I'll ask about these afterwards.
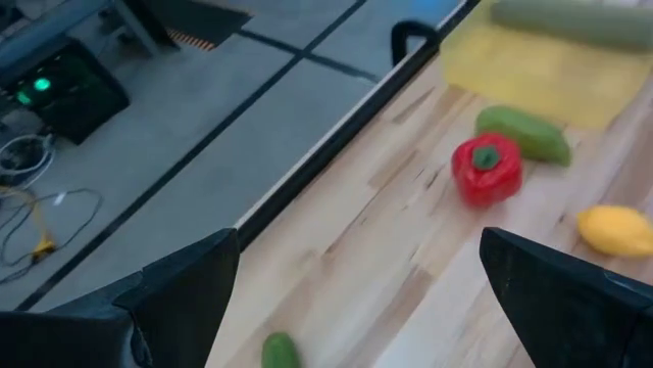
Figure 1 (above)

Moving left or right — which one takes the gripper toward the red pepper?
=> right
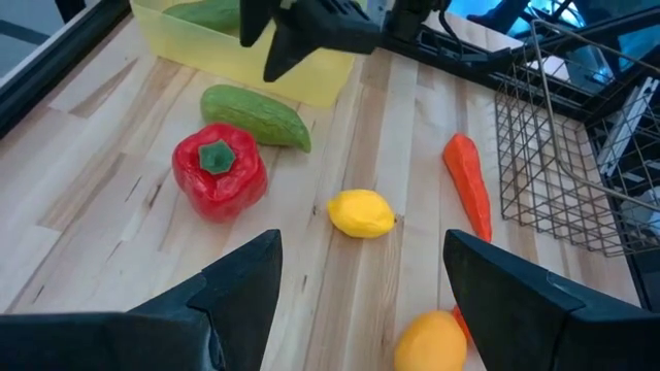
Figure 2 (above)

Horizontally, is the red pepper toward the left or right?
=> left
